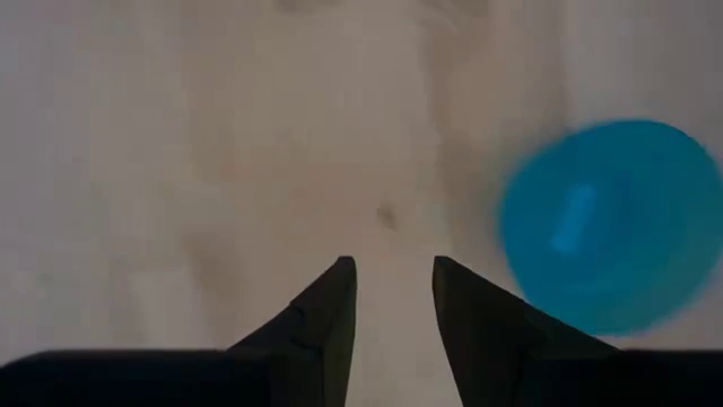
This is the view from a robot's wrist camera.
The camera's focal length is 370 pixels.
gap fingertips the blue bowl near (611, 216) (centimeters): 20.2
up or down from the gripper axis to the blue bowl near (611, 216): down
